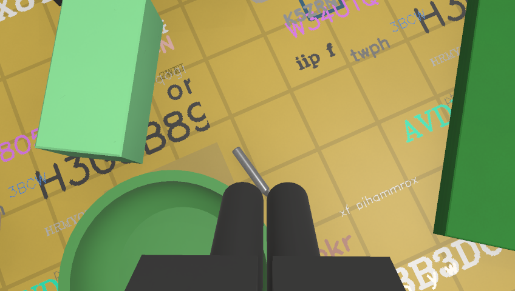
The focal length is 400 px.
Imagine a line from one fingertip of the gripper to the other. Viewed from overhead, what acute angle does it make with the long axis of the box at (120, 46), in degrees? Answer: About 84 degrees
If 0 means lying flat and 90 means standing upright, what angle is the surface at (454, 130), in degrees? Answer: About 90 degrees
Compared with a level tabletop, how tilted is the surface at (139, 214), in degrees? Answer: About 46 degrees
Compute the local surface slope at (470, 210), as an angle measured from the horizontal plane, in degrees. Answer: About 0 degrees
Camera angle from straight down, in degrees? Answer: About 8 degrees
